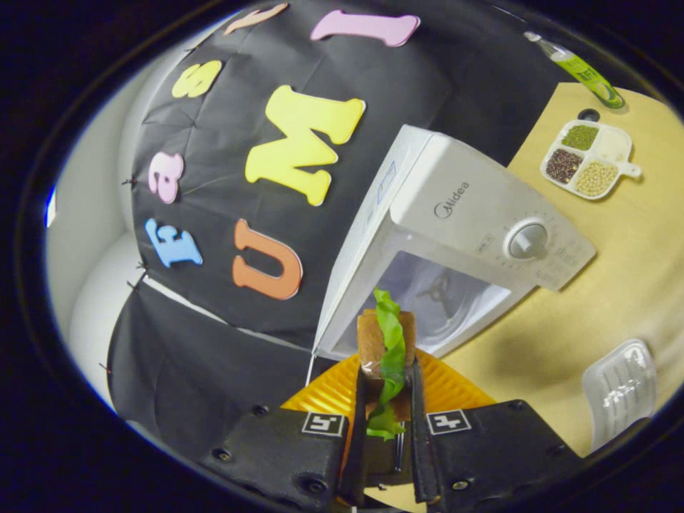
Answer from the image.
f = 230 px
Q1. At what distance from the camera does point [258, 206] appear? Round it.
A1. 69 cm

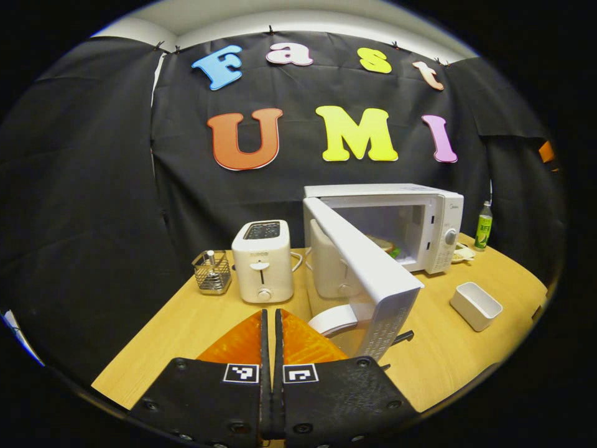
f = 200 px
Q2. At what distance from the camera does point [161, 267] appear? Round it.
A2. 67 cm

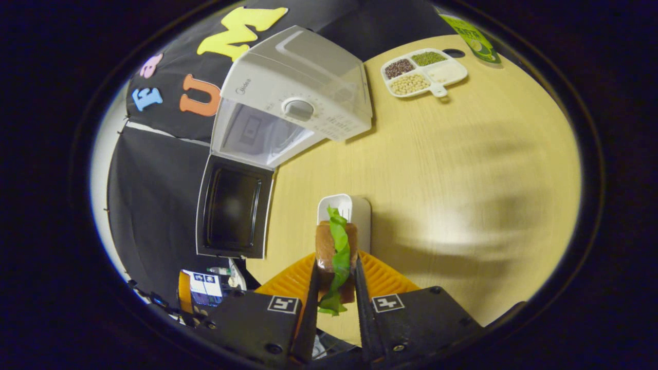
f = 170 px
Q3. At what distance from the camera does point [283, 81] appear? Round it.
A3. 15 cm

